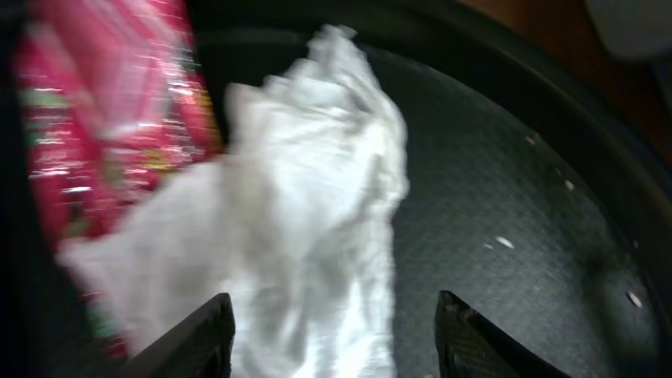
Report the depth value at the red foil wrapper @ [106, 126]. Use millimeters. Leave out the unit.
102
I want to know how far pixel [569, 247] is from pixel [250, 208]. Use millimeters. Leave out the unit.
132
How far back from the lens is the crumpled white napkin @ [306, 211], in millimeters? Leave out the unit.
116
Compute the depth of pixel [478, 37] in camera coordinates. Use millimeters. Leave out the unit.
132
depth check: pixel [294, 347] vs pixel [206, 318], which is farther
pixel [294, 347]
